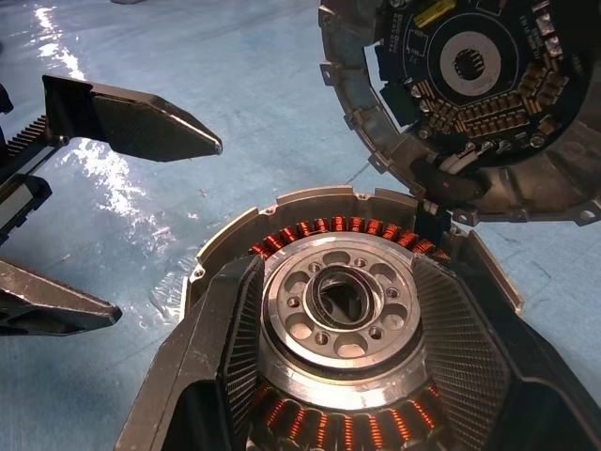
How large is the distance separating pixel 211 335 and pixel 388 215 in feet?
0.280

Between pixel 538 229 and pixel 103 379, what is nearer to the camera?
pixel 103 379

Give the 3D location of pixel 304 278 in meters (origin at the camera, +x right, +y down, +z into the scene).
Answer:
(0.002, 0.016, 0.118)

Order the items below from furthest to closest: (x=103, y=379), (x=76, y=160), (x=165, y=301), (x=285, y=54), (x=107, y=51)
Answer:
(x=107, y=51), (x=285, y=54), (x=76, y=160), (x=165, y=301), (x=103, y=379)

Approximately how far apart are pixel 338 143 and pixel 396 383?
16.1 cm

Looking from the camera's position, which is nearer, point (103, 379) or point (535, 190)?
point (535, 190)

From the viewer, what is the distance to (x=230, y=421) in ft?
0.219

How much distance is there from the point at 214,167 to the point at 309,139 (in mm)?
60

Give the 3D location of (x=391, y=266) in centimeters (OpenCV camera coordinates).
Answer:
(2.9, 1.2, 11.5)

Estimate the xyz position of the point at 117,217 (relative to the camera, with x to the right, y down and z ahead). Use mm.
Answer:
(-94, -5, 194)

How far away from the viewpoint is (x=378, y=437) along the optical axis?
8.4cm

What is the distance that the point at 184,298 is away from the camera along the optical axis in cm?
10.7

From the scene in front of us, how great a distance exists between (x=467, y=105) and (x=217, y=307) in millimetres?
82

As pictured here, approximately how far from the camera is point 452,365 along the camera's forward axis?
0.081m

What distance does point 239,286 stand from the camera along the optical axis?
0.087 metres

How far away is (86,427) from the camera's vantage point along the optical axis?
0.117 m

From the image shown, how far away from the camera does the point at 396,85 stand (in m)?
0.111

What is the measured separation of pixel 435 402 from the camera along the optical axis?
0.285ft

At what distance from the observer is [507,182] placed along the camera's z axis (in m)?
0.099

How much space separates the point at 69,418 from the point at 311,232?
100 millimetres

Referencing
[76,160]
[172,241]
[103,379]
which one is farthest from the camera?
[76,160]

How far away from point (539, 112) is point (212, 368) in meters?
0.090
